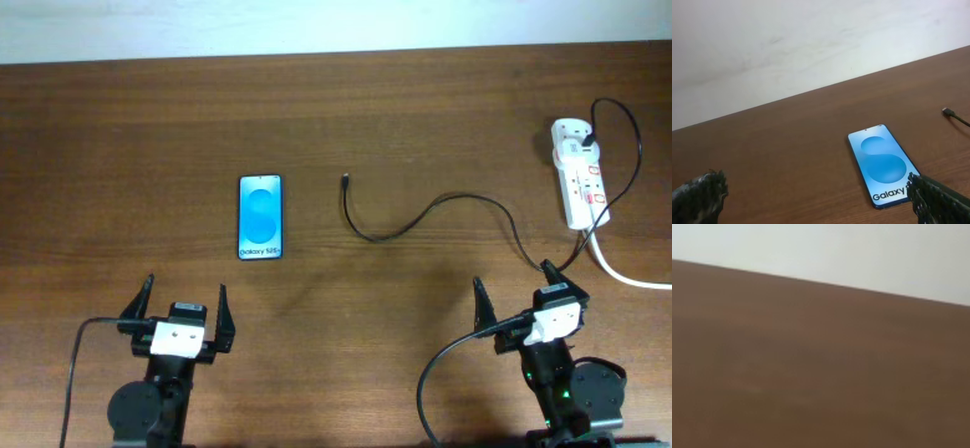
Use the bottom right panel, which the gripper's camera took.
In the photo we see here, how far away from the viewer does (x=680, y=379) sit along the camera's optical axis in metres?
0.43

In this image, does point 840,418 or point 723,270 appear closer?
point 840,418

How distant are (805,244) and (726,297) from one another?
119 millimetres

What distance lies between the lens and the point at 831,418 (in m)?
0.40

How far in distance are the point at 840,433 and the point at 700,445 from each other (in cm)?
10.6

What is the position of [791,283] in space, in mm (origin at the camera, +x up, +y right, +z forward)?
(66, -37, 630)

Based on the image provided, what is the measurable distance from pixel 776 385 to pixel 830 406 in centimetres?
5.3

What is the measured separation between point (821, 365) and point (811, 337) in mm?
51

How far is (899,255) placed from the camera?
0.60m

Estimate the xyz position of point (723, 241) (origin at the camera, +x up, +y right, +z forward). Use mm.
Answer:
(120, -124, 640)

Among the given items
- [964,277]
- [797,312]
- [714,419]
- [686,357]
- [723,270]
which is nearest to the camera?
[714,419]

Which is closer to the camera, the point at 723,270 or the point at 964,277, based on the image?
the point at 964,277

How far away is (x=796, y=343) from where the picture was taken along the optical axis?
0.50 meters

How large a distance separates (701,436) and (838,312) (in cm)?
24.9

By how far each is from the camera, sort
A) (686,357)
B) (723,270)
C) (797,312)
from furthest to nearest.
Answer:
(723,270) > (797,312) > (686,357)

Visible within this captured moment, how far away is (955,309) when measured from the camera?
1.990ft

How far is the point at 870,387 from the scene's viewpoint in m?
0.45

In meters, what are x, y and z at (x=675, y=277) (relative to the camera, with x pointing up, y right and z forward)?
(0.073, -0.180, 0.619)

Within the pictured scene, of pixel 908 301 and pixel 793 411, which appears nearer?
pixel 793 411

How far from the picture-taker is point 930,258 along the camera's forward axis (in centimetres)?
59.9

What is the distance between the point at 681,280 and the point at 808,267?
6.18 inches

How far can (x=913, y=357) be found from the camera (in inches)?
19.60

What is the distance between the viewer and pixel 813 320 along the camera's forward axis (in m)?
0.55
